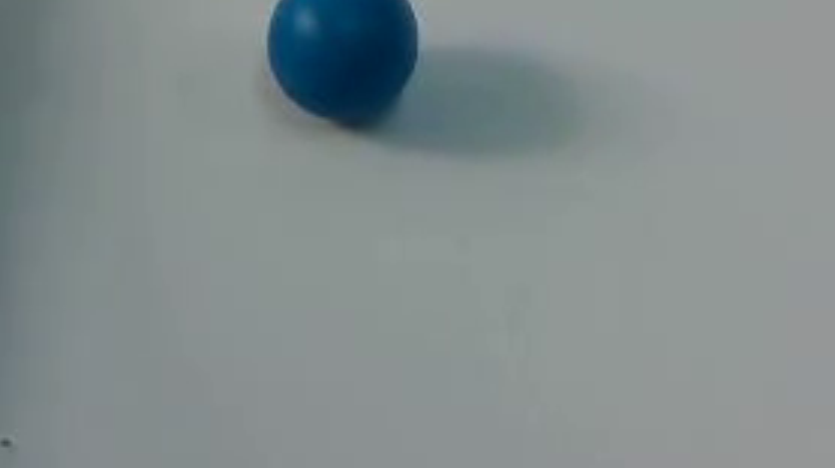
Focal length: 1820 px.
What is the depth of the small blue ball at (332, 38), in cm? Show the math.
Physical size ~ 4.2 cm
Edge pixels: (272, 16), (413, 68)
Size in pixels = sqrt((413 - 272)**2 + (68 - 16)**2) = 150 px
Depth = focal length * physical size / size in pixels = 1820 * 4.2 / 150 = 51.0 cm
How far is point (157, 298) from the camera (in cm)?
48.6
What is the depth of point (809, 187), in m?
0.504
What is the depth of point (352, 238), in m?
0.498
